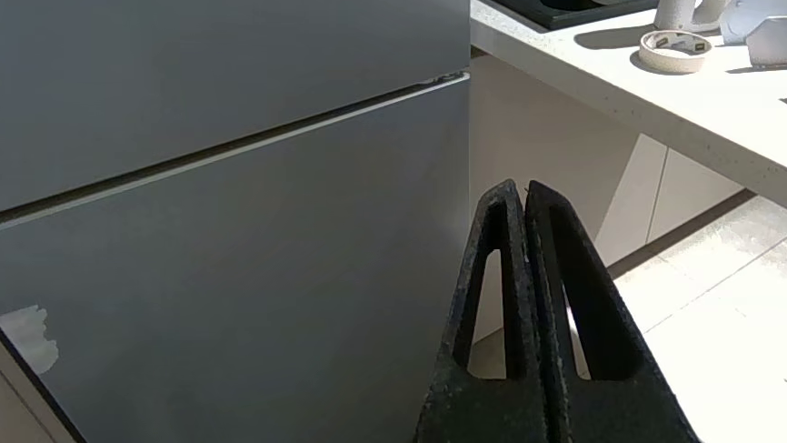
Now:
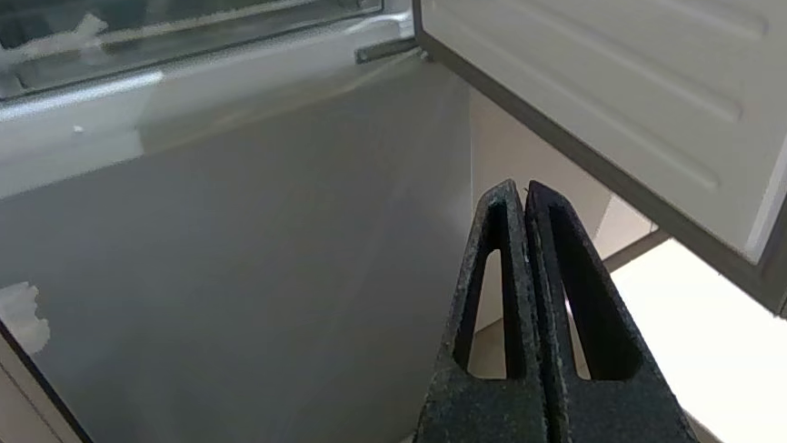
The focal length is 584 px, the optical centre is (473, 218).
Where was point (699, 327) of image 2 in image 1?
[693, 340]
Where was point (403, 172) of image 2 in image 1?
[402, 192]
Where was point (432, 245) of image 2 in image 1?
[430, 261]
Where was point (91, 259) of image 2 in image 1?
[98, 280]
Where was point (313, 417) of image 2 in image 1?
[311, 429]
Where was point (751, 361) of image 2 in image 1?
[743, 374]
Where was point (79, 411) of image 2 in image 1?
[84, 426]
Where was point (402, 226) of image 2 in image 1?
[401, 243]
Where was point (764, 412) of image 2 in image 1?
[756, 425]
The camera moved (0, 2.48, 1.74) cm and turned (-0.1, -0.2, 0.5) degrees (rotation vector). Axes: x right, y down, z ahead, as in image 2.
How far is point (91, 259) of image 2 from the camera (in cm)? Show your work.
In image 1: (98, 280)
Lens distortion: small
Corrected for the turn = (98, 280) rotated by (0.1, 0.2, -0.5) degrees = (101, 282)
Parallax in y = 282 - 259 = 23 px
Pixels from centre = 282 - 218 = 64 px
Depth = (focal length · move down - pixels from centre · move ahead) / parallax = (584 · 2.48 - 64 · 1.74) / 23 = (1448.32 - 111.36) / 23 = 1336.96 / 23 = 58.1 cm
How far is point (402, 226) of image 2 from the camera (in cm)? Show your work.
In image 1: (401, 243)
Lens distortion: small
Corrected for the turn = (401, 243) rotated by (0.1, 0.2, -0.5) degrees = (403, 243)
Parallax in y = 243 - 226 = 17 px
Pixels from centre = 243 - 218 = 25 px
Depth = (focal length · move down - pixels from centre · move ahead) / parallax = (584 · 2.48 - 25 · 1.74) / 17 = (1448.32 - 43.5) / 17 = 1404.82 / 17 = 82.6 cm
